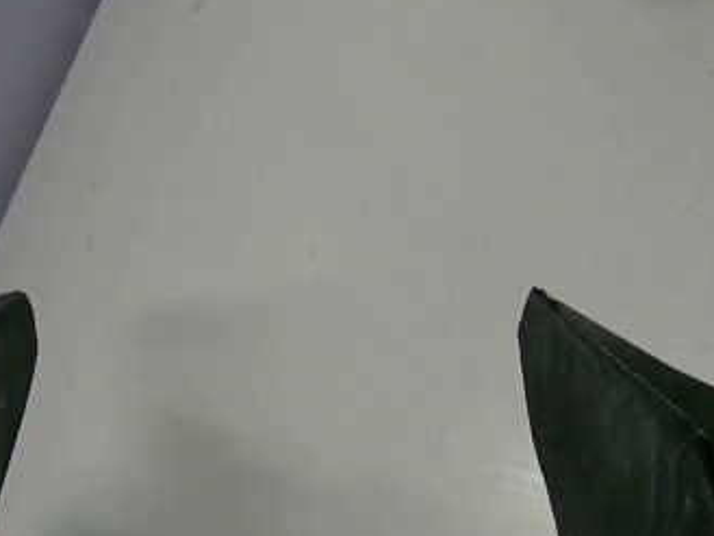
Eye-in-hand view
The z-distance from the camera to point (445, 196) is 37.7 centimeters.
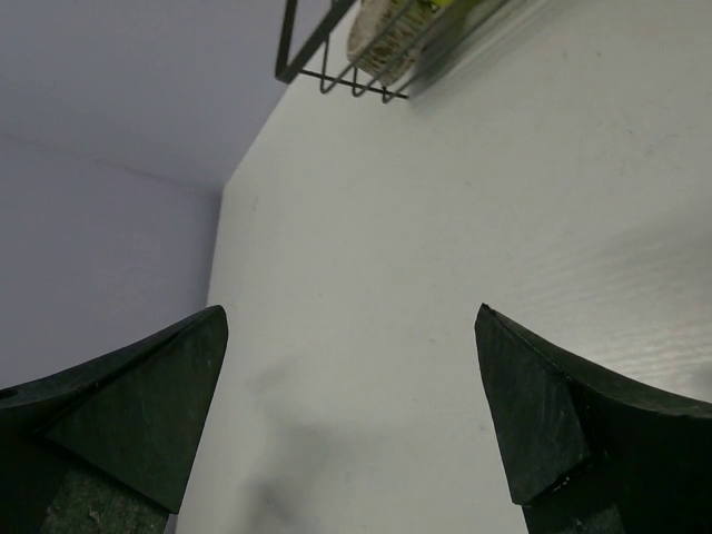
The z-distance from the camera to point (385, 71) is 35.0 centimeters.
